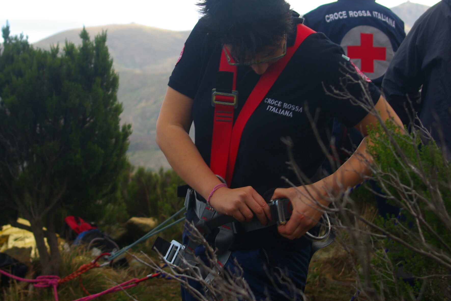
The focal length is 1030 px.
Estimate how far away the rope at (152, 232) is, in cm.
470.0
